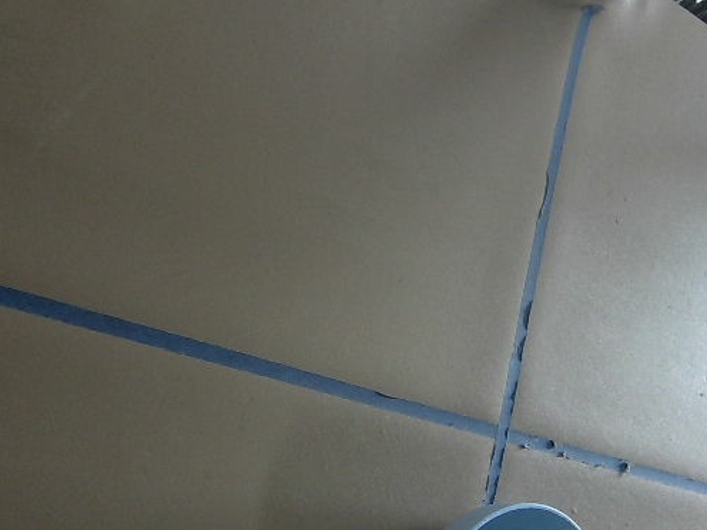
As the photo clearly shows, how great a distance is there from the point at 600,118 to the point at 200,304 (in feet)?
1.156

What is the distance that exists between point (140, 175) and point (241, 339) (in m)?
0.107

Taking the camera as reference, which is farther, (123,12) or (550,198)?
(550,198)

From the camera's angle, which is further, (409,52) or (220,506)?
(409,52)

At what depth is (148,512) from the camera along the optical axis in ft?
1.149

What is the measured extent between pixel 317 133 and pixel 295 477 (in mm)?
212

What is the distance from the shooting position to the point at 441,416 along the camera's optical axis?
0.439 metres

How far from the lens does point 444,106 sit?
0.465 meters

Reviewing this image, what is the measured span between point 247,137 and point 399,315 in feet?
0.485

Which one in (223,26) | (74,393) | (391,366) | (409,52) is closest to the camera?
(74,393)

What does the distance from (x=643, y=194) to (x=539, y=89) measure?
0.129 meters

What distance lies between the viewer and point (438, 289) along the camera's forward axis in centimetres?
44.9

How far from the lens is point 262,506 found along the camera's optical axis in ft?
1.243

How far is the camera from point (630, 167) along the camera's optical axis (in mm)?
543

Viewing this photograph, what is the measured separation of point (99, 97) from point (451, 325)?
258 mm

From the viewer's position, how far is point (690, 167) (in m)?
0.576

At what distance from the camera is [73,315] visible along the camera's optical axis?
13.55 inches

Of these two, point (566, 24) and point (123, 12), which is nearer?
point (123, 12)

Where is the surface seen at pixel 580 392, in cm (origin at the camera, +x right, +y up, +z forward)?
(17.2, -9.6, 49.7)

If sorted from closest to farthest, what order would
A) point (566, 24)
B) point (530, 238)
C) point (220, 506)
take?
point (220, 506)
point (530, 238)
point (566, 24)

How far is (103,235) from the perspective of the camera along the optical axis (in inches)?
13.97

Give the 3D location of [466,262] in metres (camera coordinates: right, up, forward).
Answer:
(0.079, 0.001, 0.461)

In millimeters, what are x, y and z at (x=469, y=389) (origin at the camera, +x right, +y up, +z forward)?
(80, -86, 452)
